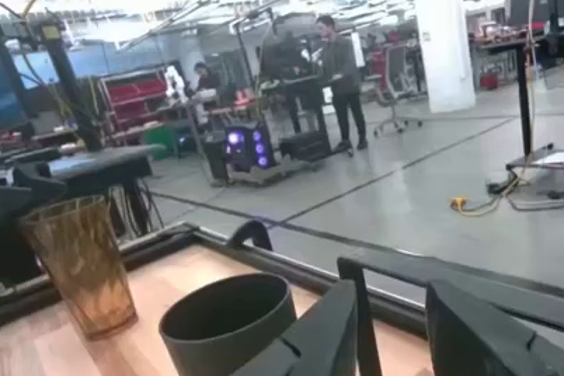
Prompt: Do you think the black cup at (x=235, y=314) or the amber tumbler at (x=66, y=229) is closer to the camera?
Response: black cup

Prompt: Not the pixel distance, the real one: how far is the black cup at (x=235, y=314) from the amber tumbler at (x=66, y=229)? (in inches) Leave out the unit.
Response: 11.8

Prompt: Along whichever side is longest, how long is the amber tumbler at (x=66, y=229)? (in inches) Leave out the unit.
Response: 6.6

